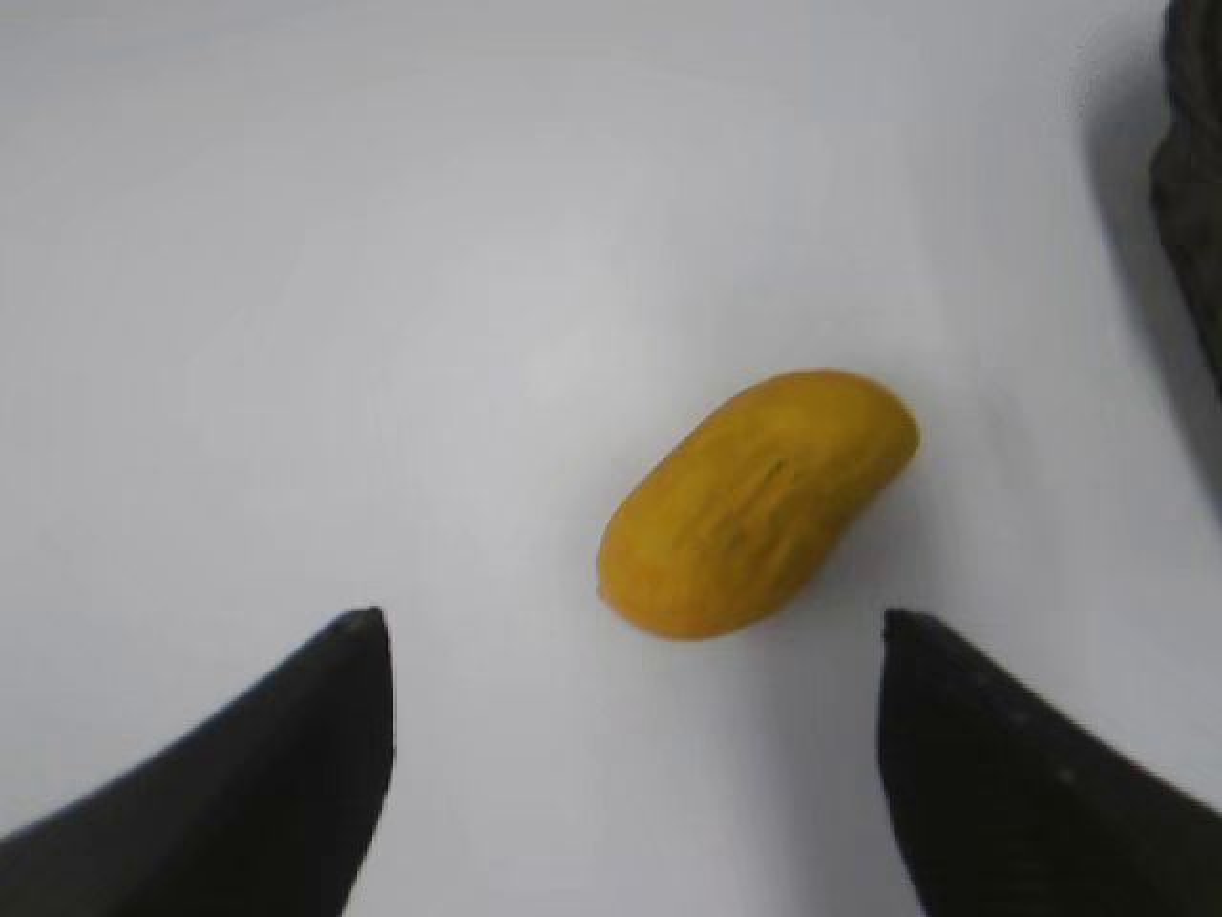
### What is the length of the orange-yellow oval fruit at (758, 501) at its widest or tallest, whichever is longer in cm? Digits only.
10.6

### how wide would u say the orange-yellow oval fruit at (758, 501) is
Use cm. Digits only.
5.7

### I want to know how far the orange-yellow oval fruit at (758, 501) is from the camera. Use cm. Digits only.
28.3

